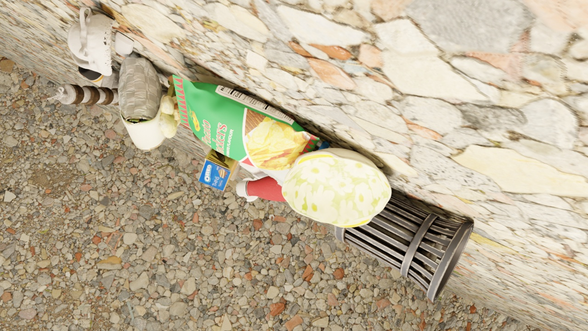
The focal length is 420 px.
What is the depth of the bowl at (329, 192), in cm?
75.1
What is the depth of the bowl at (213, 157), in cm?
119.5
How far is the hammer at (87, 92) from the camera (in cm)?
91.7
